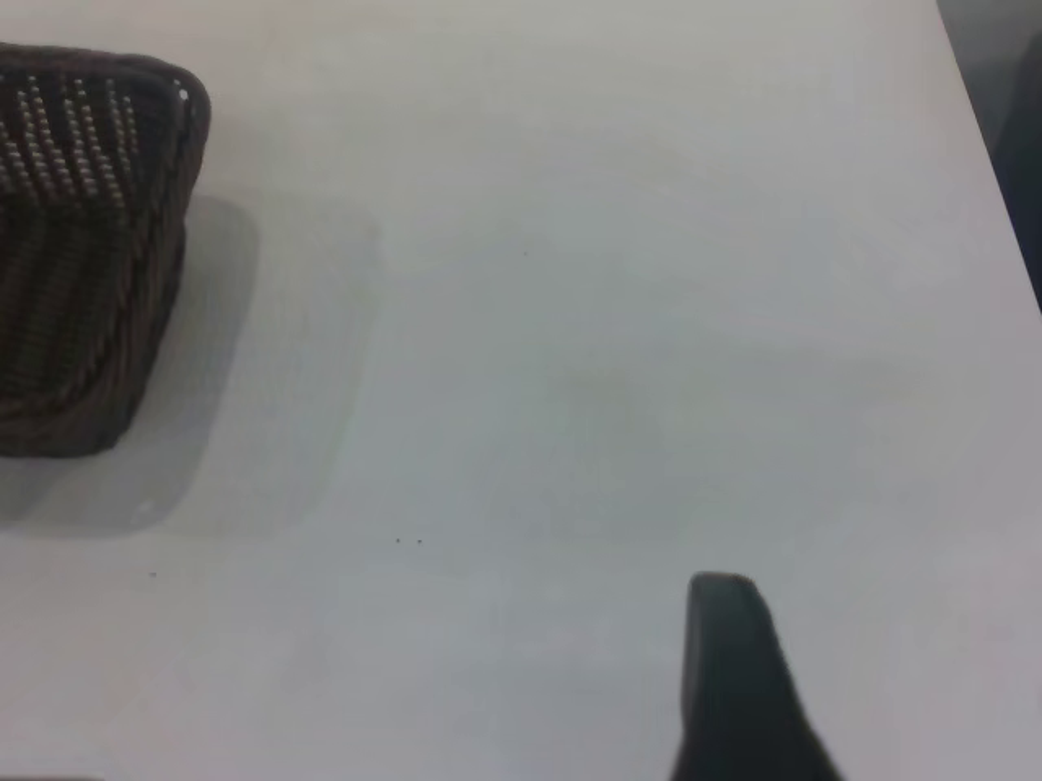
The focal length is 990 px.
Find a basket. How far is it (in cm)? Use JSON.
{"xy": [103, 130], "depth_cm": 47.4}
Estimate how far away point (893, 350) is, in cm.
51.2
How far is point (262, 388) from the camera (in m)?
0.486
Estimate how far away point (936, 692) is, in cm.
42.4
